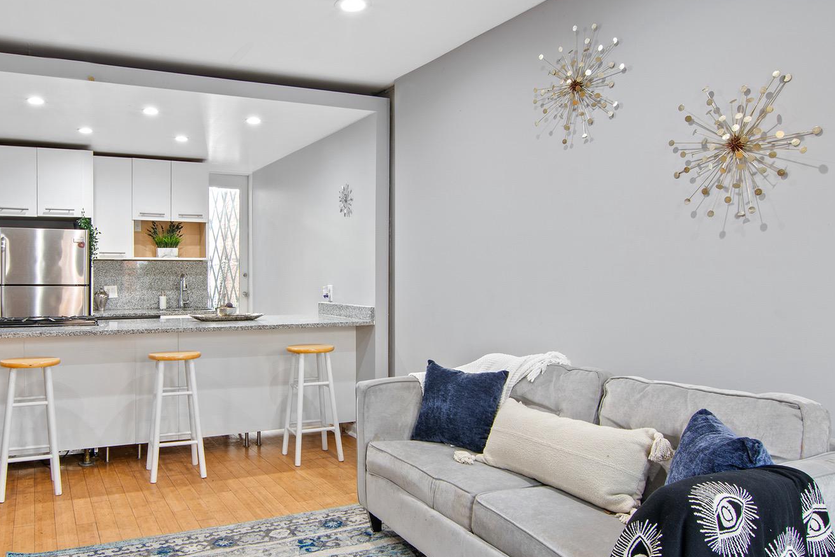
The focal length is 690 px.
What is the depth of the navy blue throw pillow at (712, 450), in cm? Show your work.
Edge pixels: (665, 482), (773, 462)
Actual size ≈ 31.5 cm
Size in pixels = sqrt((773 - 665)^2 + (482 - 462)^2) = 110 px
Depth = focal length * actual size / size in pixels = 690 * 31.5 / 110 = 197.6 cm
